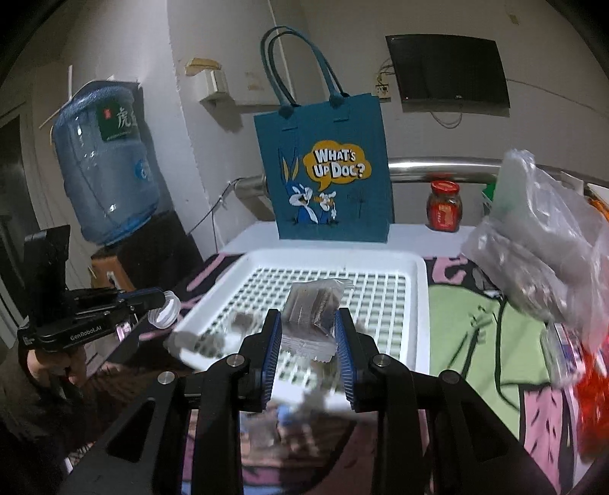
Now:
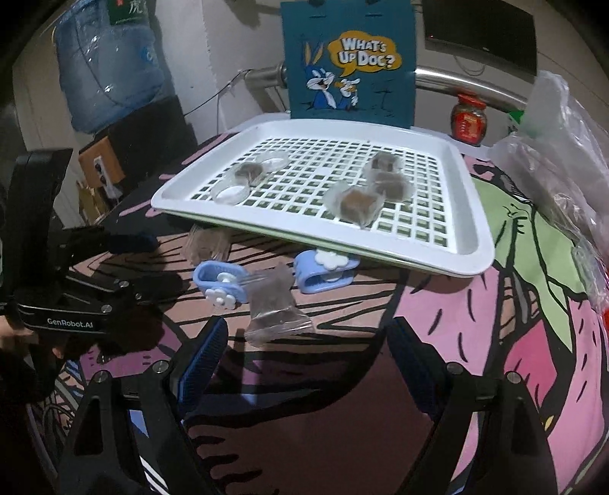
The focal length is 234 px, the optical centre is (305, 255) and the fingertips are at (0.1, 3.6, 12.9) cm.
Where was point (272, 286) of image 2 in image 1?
[262, 425]
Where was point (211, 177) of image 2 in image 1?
[212, 319]
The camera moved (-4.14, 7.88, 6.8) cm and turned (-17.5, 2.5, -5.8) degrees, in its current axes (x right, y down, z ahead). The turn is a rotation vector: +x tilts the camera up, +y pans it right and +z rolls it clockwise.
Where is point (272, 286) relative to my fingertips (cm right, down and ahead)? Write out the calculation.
In image 1: (262, 425)
Lens distortion: too large to triangulate
Depth ≈ 14.1 cm
Right of the camera = (x - centre x) × depth / focal length = (272 - 305) × 14.1 / 234 = -2.0 cm
Down from the camera = (y - centre y) × depth / focal length = (286 - 255) × 14.1 / 234 = 1.9 cm
From the fingertips = (right, down, depth) - fingertips = (-2.0, 1.9, 14.1) - (0.1, 3.6, 12.9) = (-2.1, -1.7, 1.2) cm
Is that point where the fingertips would close? no
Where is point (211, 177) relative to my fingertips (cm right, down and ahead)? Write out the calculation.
In image 1: (212, 319)
Lens distortion: too large to triangulate
Depth ≈ 27.6 cm
Right of the camera ≈ -12.3 cm
Down from the camera ≈ -10.2 cm
From the fingertips = (right, down, depth) - fingertips = (-12.3, -10.2, 27.6) - (0.1, 3.6, 12.9) = (-12.4, -13.8, 14.7) cm
Is that point where the fingertips would close? no
